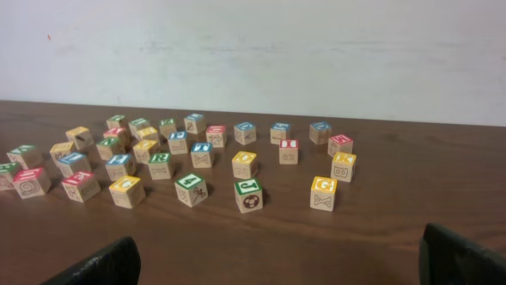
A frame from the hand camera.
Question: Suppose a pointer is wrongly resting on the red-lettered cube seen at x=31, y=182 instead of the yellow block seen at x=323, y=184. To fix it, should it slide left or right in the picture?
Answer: Right.

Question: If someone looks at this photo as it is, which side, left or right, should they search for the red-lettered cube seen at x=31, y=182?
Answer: Left.

